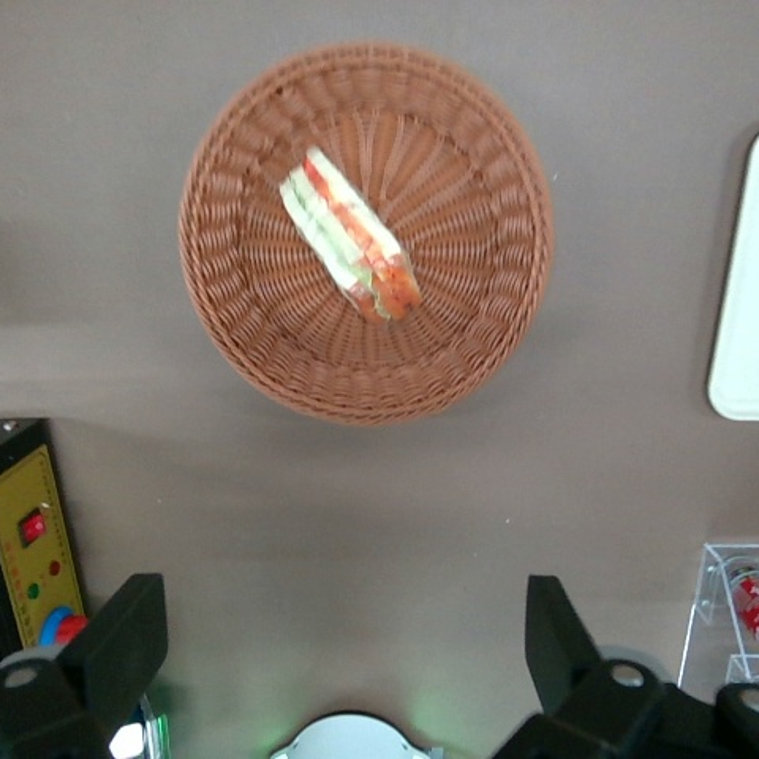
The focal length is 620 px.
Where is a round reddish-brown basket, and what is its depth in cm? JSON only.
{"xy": [435, 154], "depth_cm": 49.9}
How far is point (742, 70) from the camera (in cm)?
48.7
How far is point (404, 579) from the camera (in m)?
0.635
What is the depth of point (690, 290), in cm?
54.1
